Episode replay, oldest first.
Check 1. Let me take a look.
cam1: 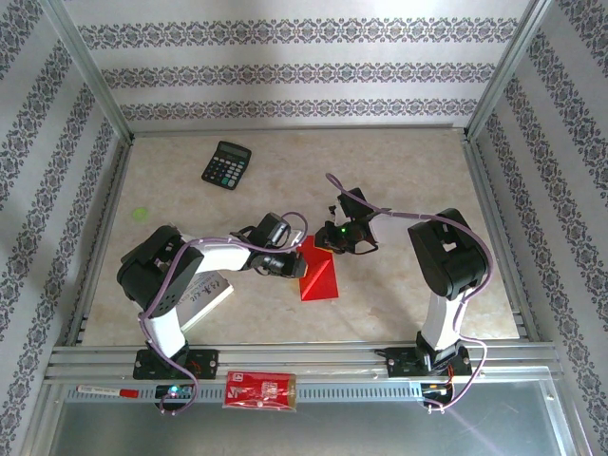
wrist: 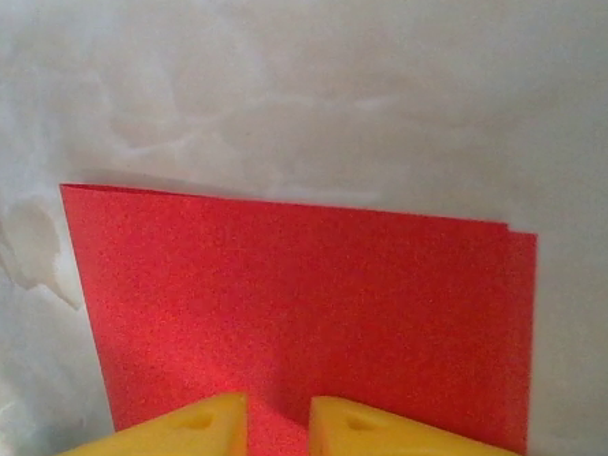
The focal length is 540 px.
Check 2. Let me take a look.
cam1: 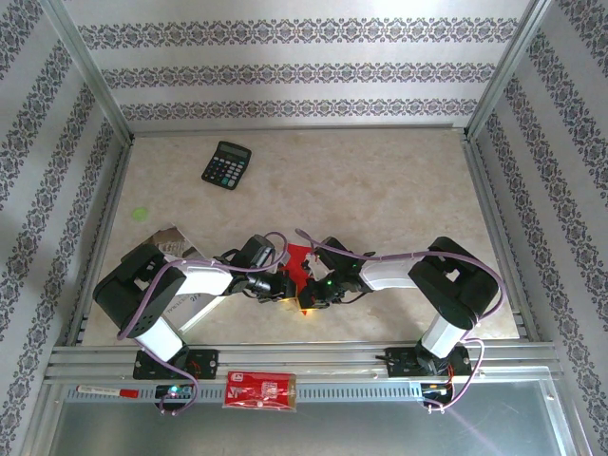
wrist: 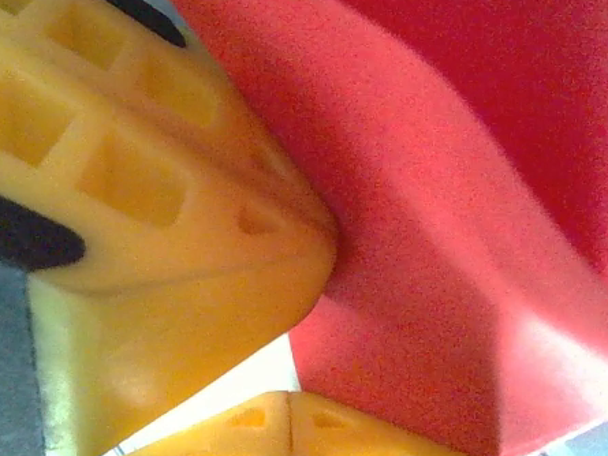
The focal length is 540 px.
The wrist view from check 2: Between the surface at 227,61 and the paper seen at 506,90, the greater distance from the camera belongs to the surface at 227,61.
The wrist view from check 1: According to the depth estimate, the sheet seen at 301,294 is 8.7 centimetres from the camera.
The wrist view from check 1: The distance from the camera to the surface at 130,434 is 7.4 centimetres.
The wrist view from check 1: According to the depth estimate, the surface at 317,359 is 8.9 centimetres from the camera.
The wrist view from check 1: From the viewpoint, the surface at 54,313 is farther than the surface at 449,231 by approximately 7.6 centimetres.
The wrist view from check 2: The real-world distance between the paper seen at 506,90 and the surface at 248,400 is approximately 6.0 centimetres.
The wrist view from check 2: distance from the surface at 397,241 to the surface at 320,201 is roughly 1.2 centimetres
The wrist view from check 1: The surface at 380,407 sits 8.3 centimetres from the camera.
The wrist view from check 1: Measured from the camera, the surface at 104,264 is 12.0 centimetres away.
